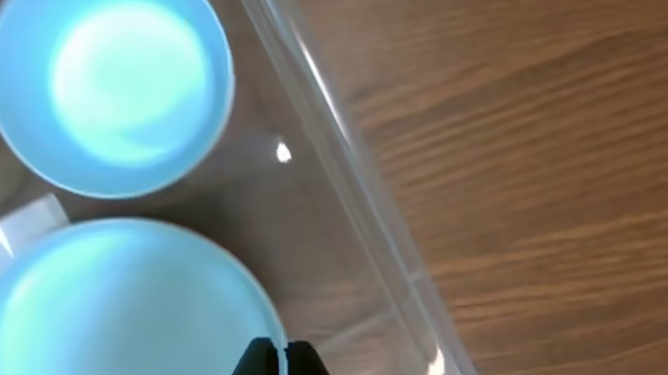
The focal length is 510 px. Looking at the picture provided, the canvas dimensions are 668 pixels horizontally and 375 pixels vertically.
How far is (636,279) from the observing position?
36.0cm

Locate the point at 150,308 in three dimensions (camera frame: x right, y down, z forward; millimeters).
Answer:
(-114, 75, 305)

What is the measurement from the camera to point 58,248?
27.9 cm

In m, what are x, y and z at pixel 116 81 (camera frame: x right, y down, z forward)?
(-0.120, -0.058, 0.268)

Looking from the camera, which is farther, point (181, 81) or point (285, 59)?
point (285, 59)

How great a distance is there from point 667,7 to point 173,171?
331mm

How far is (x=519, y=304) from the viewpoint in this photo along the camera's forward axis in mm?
351

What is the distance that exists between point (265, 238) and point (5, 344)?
168 mm

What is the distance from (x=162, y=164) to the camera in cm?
27.2

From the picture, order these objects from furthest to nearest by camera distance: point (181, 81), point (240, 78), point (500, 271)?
point (500, 271) > point (240, 78) > point (181, 81)

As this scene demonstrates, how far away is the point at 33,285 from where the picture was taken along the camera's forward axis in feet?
0.926

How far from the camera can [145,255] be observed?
0.295 m

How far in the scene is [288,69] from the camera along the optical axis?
1.042 feet

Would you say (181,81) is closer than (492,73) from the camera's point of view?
Yes

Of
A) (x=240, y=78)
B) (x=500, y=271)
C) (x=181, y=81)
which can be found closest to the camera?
(x=181, y=81)

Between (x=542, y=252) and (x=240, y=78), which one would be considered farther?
(x=542, y=252)

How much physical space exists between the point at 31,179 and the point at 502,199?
302 mm

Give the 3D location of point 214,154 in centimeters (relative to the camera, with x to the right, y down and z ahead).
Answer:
(-7.6, -2.1, 31.6)

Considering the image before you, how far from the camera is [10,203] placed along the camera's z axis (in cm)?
29.9

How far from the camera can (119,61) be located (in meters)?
0.267

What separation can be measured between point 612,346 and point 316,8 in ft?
0.986

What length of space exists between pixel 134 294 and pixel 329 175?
142 millimetres

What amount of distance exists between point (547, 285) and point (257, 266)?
19.3 cm
